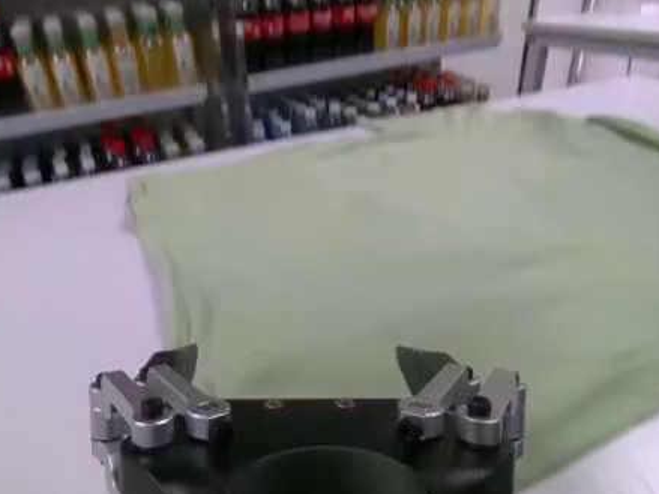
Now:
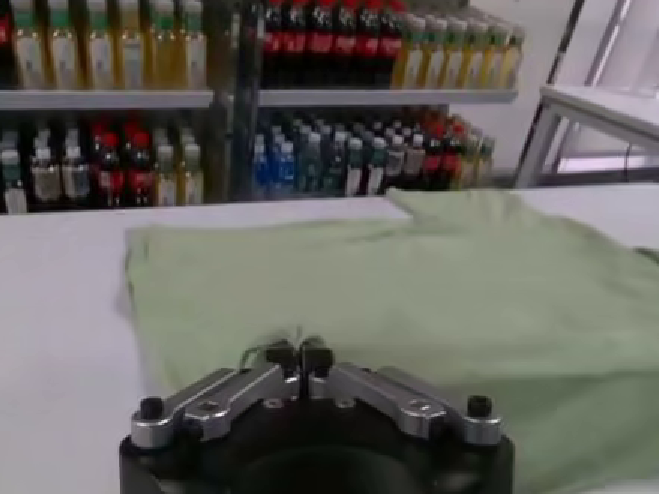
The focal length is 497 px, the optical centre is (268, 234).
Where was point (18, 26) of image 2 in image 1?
[22, 56]
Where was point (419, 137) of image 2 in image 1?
[412, 96]
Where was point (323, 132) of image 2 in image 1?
[318, 107]
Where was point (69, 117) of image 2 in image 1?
[81, 135]
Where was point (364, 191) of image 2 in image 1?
hidden
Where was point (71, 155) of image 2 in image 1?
[86, 166]
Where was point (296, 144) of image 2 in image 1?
[294, 122]
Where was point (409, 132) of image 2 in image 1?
[402, 93]
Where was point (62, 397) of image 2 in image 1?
[82, 290]
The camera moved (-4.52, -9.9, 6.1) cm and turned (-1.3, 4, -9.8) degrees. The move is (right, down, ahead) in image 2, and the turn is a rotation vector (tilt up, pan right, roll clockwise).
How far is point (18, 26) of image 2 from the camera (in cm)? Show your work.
In image 1: (22, 56)
Lens distortion: small
Corrected for the turn = (22, 56) rotated by (1.3, -4, 9.8) degrees = (12, -8)
Disparity in y = -8 - 26 = -34 px
Pixels from centre = -8 - 234 = -242 px
Depth = (focal length * move down - pixels from centre * move ahead) / disparity = (497 * (-9.9) - (-242) * 6.1) / (-34) = (-4920.3 - (-1476.2)) / (-34) = -3444.1 / (-34) = 101.3 cm
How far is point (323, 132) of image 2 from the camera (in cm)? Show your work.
In image 1: (318, 107)
Lens distortion: small
Corrected for the turn = (318, 107) rotated by (1.3, -4, 9.8) degrees = (305, 103)
Disparity in y = 103 - 132 = -29 px
Pixels from centre = 103 - 234 = -131 px
Depth = (focal length * move down - pixels from centre * move ahead) / disparity = (497 * (-9.9) - (-131) * 6.1) / (-29) = (-4920.3 - (-799.1)) / (-29) = -4121.2 / (-29) = 142.1 cm
